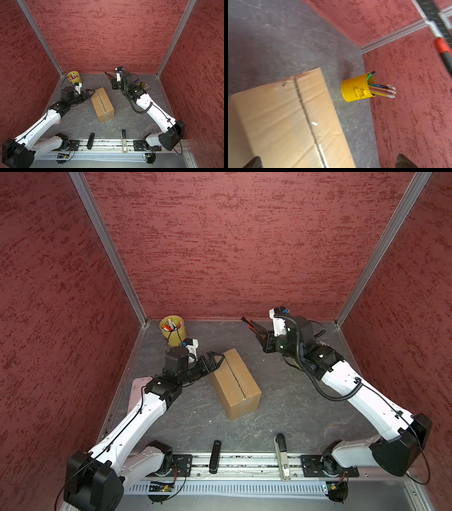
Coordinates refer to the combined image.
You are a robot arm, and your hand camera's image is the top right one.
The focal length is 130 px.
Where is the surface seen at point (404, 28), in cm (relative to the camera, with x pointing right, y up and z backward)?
(35.1, 28.3, -77.7)

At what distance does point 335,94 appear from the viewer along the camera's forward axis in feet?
1.696

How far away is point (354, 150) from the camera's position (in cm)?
53.9

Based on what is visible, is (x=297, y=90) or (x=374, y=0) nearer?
(x=297, y=90)

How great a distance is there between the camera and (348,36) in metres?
0.784

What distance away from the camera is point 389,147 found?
2.466ft

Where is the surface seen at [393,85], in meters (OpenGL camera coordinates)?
(0.299, -0.008, -0.791)

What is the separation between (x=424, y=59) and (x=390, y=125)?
1.203 ft

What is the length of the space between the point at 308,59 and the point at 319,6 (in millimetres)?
248

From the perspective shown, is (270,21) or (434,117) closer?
(270,21)

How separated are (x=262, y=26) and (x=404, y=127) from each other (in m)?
0.747

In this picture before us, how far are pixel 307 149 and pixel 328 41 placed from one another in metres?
0.475

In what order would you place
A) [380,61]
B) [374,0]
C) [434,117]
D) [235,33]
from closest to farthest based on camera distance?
[235,33], [374,0], [434,117], [380,61]

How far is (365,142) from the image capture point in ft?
2.081

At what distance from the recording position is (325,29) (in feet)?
1.871

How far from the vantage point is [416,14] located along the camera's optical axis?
696 mm

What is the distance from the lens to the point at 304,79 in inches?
6.96
